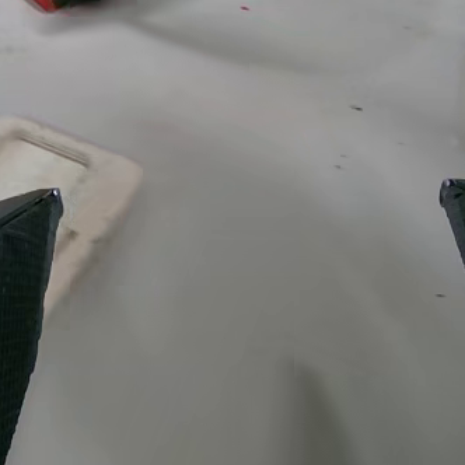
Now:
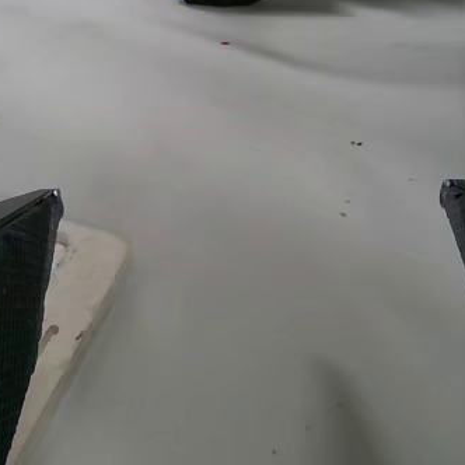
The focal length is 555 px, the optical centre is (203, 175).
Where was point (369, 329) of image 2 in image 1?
[353, 262]
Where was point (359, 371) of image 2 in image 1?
[341, 295]
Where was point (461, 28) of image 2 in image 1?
[464, 19]
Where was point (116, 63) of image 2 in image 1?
[142, 14]
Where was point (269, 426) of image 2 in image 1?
[258, 331]
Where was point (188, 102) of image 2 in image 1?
[206, 56]
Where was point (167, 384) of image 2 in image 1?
[170, 289]
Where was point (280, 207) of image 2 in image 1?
[283, 154]
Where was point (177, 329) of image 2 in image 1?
[182, 246]
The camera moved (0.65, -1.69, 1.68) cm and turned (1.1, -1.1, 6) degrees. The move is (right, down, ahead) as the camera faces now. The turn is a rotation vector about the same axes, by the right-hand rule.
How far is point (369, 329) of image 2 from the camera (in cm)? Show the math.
Same point in image 1: (353, 262)
Lens distortion: small
With the camera's turn undone = (353, 262) rotated by (-1.1, 1.1, -6) degrees = (374, 257)
Shift in y = 257 - 329 = -72 px
Pixels from centre = 257 - 175 = 82 px
Depth = (focal length × move down - pixels from centre × move ahead) / shift = (555 × (-1.69) - 82 × 1.68) / (-72) = (-937.95 - 137.76) / (-72) = -1075.71 / (-72) = 14.9 cm
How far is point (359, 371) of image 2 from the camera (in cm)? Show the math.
Same point in image 1: (341, 295)
Lens distortion: small
With the camera's turn undone = (341, 295) rotated by (-1.1, 1.1, -6) degrees = (365, 291)
Shift in y = 291 - 371 = -80 px
Pixels from centre = 291 - 175 = 116 px
Depth = (focal length × move down - pixels from centre × move ahead) / shift = (555 × (-1.69) - 116 × 1.68) / (-80) = (-937.95 - 194.88) / (-80) = -1132.83 / (-80) = 14.2 cm
